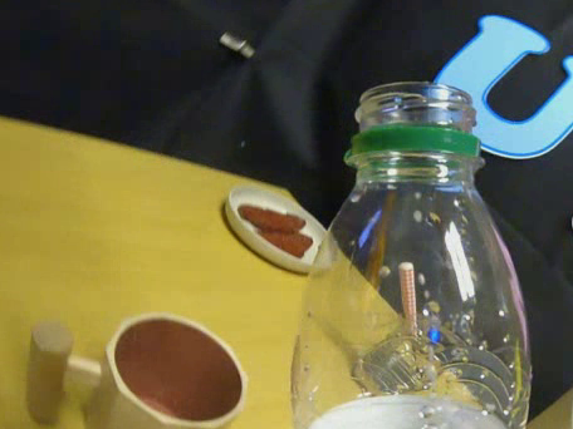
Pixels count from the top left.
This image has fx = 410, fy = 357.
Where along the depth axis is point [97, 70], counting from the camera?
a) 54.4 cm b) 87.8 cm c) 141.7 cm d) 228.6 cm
b)
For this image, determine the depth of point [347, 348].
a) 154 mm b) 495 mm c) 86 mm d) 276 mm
c)
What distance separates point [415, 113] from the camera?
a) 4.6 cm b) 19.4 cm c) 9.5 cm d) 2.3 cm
c)
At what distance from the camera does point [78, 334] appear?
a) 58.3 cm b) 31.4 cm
b)
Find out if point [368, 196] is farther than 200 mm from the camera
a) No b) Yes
a)
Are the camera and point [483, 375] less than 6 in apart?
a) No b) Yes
b)
